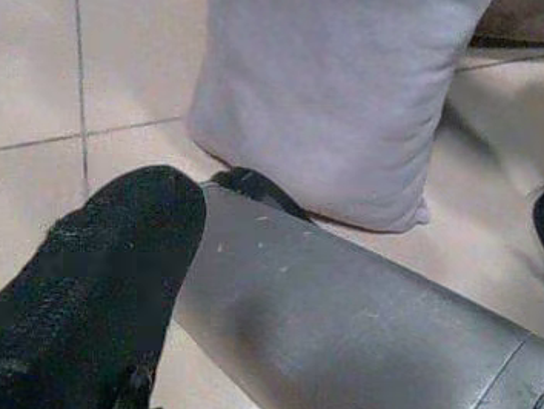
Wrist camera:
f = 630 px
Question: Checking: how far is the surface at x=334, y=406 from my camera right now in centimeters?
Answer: 17.4

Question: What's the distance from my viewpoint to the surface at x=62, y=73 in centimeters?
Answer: 70.1

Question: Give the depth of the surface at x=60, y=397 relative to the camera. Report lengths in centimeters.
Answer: 6.7

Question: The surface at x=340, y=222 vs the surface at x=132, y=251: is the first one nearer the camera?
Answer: no

